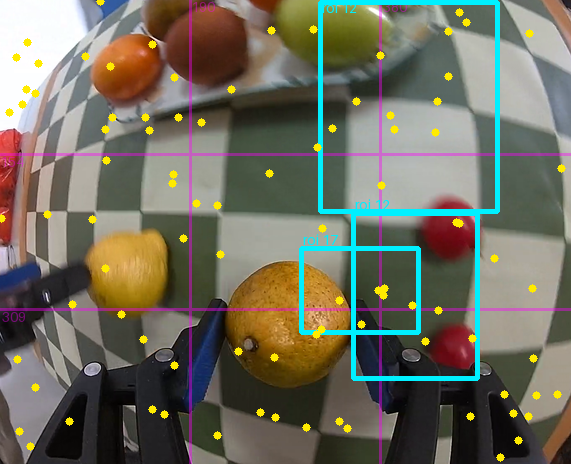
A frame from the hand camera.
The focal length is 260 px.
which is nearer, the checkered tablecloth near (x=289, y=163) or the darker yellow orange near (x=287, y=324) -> the darker yellow orange
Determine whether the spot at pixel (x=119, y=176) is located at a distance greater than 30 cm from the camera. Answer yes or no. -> no
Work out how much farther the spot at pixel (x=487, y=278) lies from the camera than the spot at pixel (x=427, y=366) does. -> approx. 5.2 cm
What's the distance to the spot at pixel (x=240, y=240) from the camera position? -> approx. 16.1 cm
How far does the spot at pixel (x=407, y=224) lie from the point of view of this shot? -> approx. 13.2 cm
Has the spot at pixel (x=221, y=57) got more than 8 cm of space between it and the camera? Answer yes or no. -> yes
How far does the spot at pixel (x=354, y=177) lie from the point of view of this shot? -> approx. 14.1 cm
